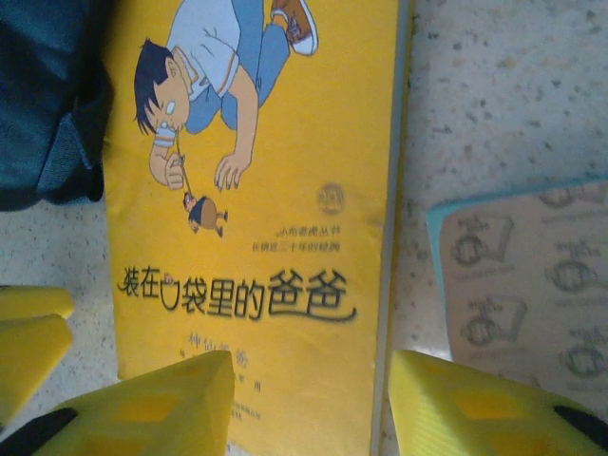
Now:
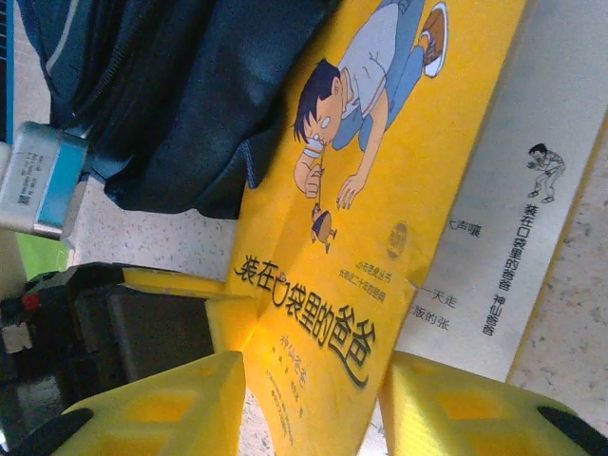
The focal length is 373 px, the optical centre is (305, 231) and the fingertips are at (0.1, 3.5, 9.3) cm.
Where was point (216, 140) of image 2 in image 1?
[26, 127]
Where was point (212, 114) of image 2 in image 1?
[9, 101]
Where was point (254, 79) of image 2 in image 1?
[43, 47]
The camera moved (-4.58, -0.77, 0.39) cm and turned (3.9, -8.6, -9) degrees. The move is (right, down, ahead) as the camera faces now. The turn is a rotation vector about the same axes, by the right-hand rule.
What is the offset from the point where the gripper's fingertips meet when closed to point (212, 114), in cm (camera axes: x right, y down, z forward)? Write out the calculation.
Match in image 1: (9, 101)
Lens distortion: small
Without the rotation = (9, 101) rotated by (-3.9, 8.6, 9) degrees = (115, 104)
Shift in x = 115 − 212 = -97 px
Pixels from centre = 115 − 305 = -190 px
Depth = (focal length × move right − pixels from centre × move ahead) / shift = (373 × (-4.58) − (-190) × 0.39) / (-97) = (-1708.34 − (-74.1)) / (-97) = -1634.24 / (-97) = 16.8 cm
Right of the camera = (x − centre x) × depth / focal length = (212 − 305) × 16.8 / 373 = -4.2 cm
Down from the camera = (y − centre y) × depth / focal length = (114 − 231) × 16.8 / 373 = -5.3 cm
Offset = (right, down, depth) − fingertips = (-4.2, -5.3, 16.8) − (0.1, 3.5, 9.3) = (-4.3, -8.8, 7.5) cm
Between the fingers? no
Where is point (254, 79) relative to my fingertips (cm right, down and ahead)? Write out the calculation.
Match in image 1: (43, 47)
Lens distortion: small
Without the rotation = (43, 47) rotated by (-3.9, 8.6, 9) degrees = (151, 61)
Shift in x = 151 − 254 = -103 px
Pixels from centre = 151 − 305 = -154 px
Depth = (focal length × move right − pixels from centre × move ahead) / shift = (373 × (-4.58) − (-154) × 0.39) / (-103) = (-1708.34 − (-60.06)) / (-103) = -1648.28 / (-103) = 16.0 cm
Right of the camera = (x − centre x) × depth / focal length = (254 − 305) × 16.0 / 373 = -2.2 cm
Down from the camera = (y − centre y) × depth / focal length = (79 − 231) × 16.0 / 373 = -6.5 cm
Offset = (right, down, depth) − fingertips = (-2.2, -6.5, 16.0) − (0.1, 3.5, 9.3) = (-2.3, -10.0, 6.7) cm
Between the fingers? no
